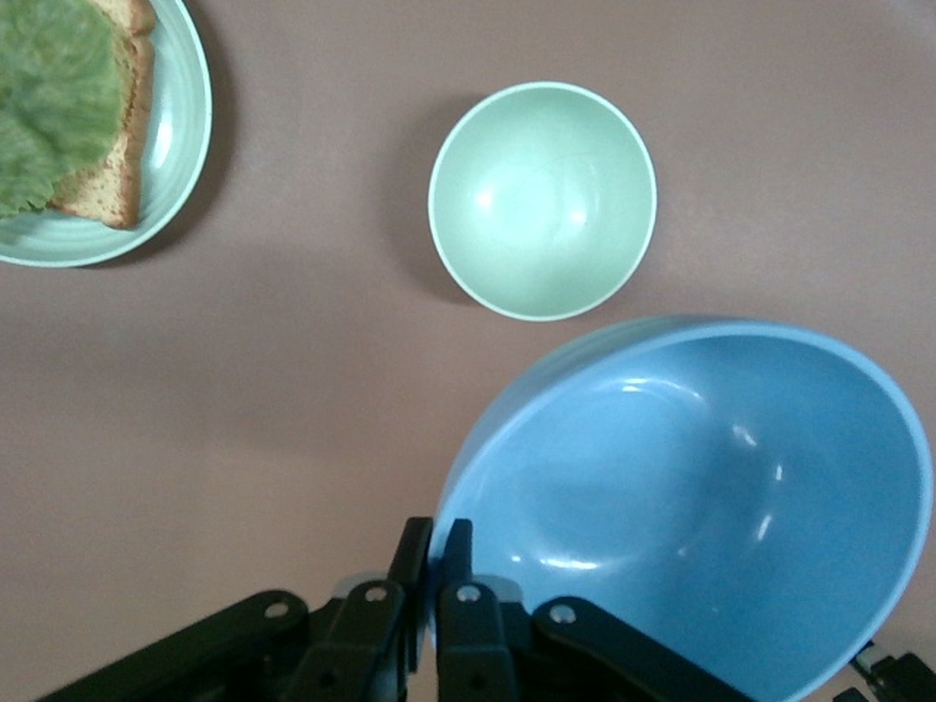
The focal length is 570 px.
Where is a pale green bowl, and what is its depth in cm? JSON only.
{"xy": [544, 186], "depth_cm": 36.8}
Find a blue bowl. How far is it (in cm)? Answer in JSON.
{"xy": [707, 476], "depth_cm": 18.7}
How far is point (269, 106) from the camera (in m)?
0.349
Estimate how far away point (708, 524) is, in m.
0.189
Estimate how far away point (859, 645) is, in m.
0.153
